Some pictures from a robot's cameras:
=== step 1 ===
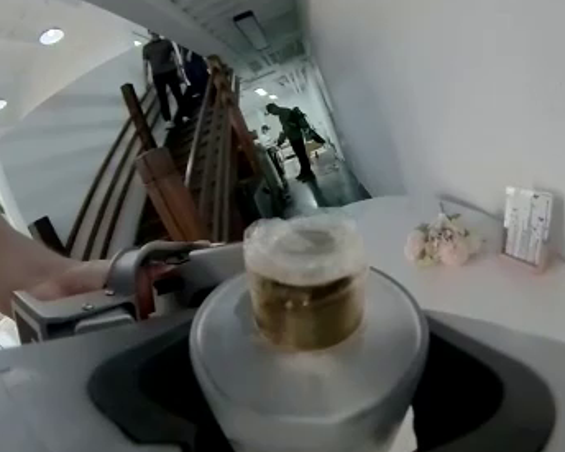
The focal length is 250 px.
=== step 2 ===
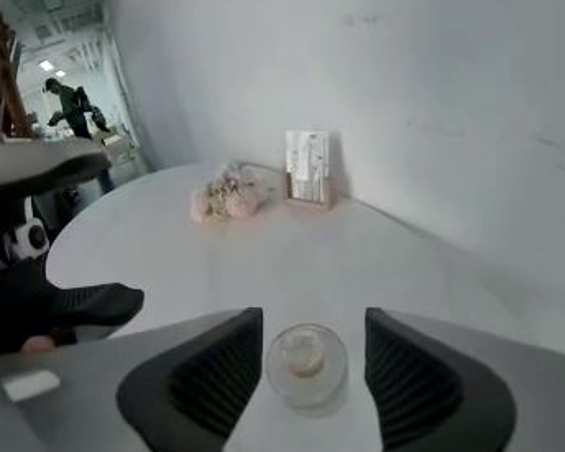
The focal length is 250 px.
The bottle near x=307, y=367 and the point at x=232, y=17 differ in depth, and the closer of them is the bottle near x=307, y=367.
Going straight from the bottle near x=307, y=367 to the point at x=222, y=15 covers 71 centimeters.
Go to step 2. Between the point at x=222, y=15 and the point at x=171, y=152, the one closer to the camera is the point at x=222, y=15.
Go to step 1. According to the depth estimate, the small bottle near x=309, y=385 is 7 centimeters from the camera.
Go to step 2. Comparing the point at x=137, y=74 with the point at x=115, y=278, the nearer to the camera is the point at x=115, y=278.
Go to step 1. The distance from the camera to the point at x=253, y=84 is 392 centimeters.
